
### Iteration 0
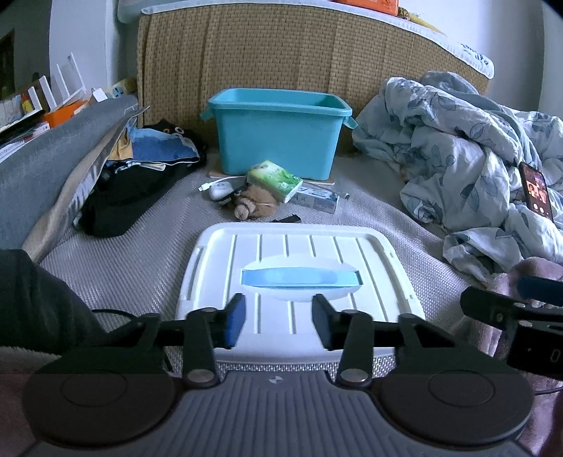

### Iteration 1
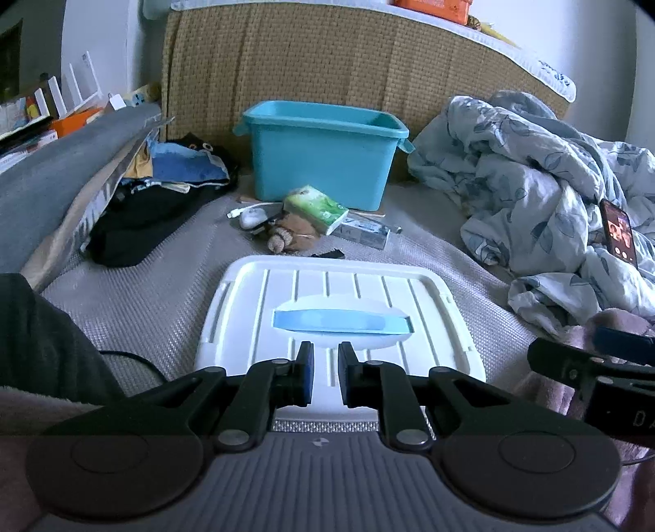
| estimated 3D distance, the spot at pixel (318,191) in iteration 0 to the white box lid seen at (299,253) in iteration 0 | 0.158m |
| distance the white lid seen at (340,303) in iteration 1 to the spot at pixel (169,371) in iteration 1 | 0.180m |
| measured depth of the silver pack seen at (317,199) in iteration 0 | 0.426m |
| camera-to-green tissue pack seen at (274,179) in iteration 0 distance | 0.399m |
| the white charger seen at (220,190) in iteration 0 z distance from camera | 0.435m |
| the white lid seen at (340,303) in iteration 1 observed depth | 0.312m |
